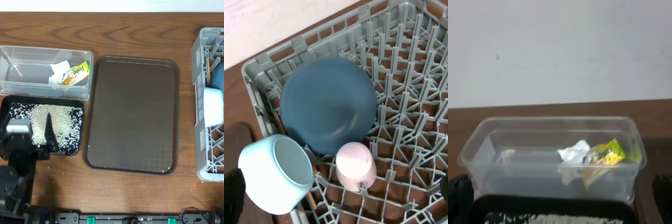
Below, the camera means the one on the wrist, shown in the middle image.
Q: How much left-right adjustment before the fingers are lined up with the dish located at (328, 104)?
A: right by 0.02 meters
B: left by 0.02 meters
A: B: left by 0.02 meters
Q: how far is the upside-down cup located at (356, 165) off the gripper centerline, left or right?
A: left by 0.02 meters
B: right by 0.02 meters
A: B: right by 0.02 meters
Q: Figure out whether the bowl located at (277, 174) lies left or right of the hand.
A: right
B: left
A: B: left
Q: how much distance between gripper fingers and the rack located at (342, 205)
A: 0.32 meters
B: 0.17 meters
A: A: 0.32 meters
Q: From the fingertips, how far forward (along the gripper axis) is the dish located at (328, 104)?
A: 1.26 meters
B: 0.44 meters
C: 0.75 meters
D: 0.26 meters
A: D: 0.26 meters
